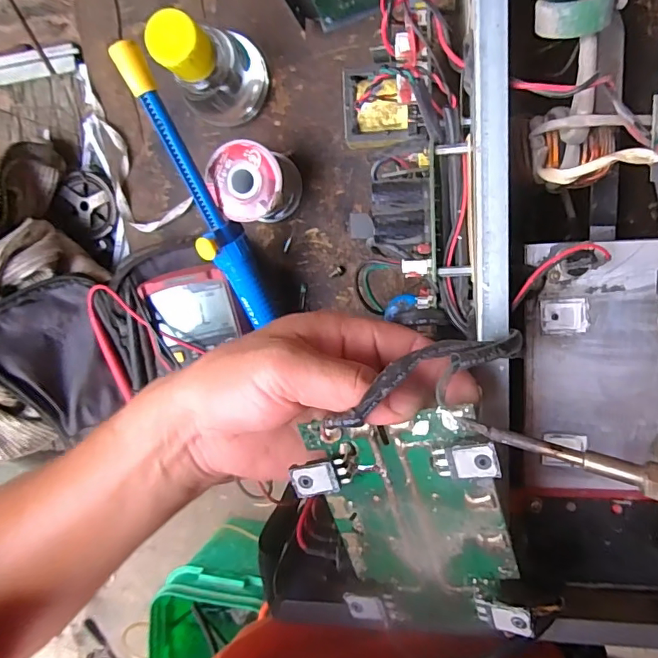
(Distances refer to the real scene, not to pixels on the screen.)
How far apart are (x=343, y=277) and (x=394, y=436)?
0.829ft

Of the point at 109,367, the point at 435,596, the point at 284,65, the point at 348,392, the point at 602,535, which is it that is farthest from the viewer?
the point at 109,367

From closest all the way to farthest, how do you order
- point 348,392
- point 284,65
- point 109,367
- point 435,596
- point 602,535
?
point 348,392 < point 435,596 < point 602,535 < point 284,65 < point 109,367

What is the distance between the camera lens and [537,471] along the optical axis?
288mm

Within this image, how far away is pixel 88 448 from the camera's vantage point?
264 mm

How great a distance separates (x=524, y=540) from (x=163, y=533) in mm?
1474

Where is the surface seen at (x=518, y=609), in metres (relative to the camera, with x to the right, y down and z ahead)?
(0.086, 0.126, 0.221)

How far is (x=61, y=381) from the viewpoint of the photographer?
483 mm

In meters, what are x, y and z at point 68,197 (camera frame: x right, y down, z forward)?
(-0.251, -0.130, 0.485)

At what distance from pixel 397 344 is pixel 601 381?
0.136 m

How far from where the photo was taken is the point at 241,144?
1.282 ft

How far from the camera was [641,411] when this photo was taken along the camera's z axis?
27.7 cm

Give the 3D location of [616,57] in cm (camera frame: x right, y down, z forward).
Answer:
(21.4, -20.1, 33.4)

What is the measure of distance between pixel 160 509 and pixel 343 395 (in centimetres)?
12.3

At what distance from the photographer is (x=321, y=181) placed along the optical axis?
0.440 meters

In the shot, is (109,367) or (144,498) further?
(109,367)

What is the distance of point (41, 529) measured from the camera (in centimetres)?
25.7

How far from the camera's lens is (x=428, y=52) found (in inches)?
9.66

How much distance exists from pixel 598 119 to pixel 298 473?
9.20 inches

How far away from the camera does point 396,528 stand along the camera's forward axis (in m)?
0.245

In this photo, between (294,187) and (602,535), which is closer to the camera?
(602,535)

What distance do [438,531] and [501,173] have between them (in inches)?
6.87

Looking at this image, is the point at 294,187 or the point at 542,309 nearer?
the point at 542,309
